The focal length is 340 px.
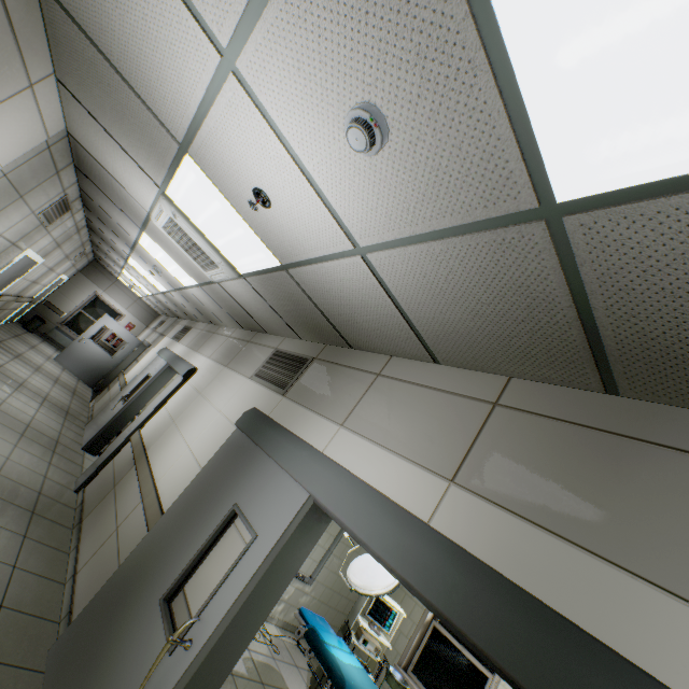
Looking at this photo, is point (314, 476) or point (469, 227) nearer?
point (469, 227)

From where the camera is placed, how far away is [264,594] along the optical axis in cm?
206

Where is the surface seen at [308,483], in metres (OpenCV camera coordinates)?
(-0.23, 0.88, 2.17)

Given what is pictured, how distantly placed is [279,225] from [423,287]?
1.06 metres

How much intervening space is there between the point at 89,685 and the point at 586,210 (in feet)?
11.9

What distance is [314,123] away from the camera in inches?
55.6

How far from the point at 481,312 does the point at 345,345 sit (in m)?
1.70

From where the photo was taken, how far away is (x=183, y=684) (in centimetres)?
182

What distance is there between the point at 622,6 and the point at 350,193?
1053 millimetres

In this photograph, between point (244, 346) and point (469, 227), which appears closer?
point (469, 227)

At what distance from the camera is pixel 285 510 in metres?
2.19

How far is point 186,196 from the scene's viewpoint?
2832 millimetres

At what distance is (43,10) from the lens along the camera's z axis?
2.01 meters

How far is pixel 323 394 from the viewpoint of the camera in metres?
3.00

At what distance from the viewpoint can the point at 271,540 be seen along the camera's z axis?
2090 mm

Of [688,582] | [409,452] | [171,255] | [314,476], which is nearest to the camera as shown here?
[688,582]

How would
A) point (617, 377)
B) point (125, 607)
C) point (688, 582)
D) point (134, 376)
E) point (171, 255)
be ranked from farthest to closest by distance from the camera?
point (134, 376) → point (171, 255) → point (125, 607) → point (617, 377) → point (688, 582)

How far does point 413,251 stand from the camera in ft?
5.38

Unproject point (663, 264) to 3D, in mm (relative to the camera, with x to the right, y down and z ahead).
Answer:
(938, -236, 1013)

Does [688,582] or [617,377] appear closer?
[688,582]

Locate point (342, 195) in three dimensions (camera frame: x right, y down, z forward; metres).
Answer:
(-0.01, -0.71, 1.65)

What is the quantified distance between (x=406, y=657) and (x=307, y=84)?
24.6 ft

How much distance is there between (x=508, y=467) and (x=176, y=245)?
14.0 feet
